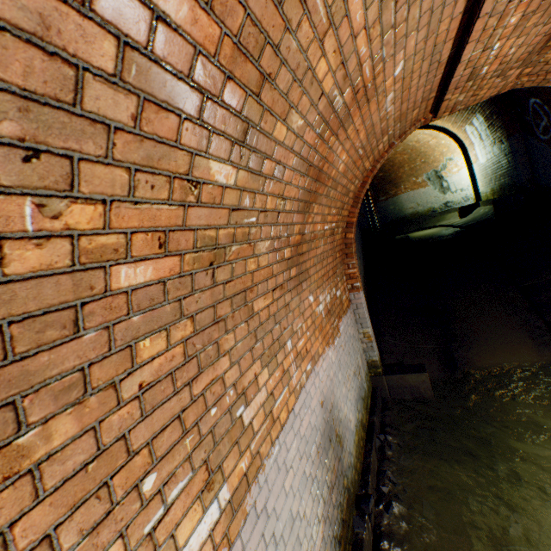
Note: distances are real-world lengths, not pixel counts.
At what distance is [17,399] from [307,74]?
1676mm

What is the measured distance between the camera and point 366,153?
352cm

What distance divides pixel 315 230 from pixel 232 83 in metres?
2.01

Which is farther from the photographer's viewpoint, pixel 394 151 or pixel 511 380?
pixel 394 151

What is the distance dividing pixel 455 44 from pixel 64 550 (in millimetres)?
3887

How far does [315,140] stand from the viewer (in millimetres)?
1934

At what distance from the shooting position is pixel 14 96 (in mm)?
514

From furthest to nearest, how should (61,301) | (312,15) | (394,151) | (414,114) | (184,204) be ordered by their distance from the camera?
(394,151) → (414,114) → (312,15) → (184,204) → (61,301)

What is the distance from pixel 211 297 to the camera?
1310 millimetres

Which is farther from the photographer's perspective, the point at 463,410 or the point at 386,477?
the point at 463,410

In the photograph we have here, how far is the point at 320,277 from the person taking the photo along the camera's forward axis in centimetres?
333

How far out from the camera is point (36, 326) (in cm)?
66

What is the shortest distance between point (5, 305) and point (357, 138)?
9.79ft

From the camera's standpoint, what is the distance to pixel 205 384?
1.28 m

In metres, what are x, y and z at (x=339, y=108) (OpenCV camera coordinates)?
(0.46, -1.19, 1.97)

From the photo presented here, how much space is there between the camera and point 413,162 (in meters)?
15.7

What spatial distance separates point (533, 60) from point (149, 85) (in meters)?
4.56

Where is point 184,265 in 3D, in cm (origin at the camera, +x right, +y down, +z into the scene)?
(-36, -4, 110)

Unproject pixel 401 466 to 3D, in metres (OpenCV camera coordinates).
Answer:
(1.67, 2.52, 3.65)

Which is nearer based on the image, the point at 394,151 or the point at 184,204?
the point at 184,204

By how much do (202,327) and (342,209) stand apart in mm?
3266

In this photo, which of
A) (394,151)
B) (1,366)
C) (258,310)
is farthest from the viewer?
(394,151)

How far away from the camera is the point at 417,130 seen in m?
12.5
